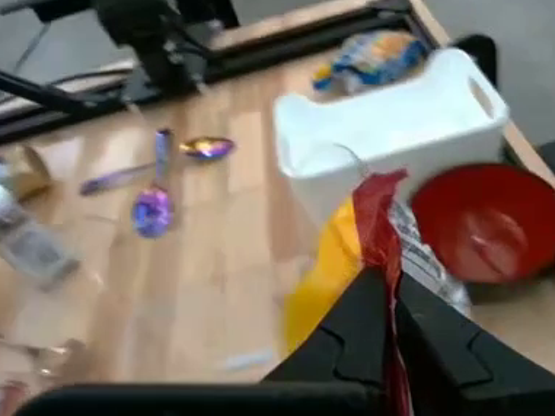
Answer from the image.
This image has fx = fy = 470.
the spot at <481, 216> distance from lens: 35.5 cm
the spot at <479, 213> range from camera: 35.7 cm
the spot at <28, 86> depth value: 72.9 cm
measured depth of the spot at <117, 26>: 64.8 cm
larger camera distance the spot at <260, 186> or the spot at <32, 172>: The spot at <32, 172>
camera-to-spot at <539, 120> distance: 161.6 cm
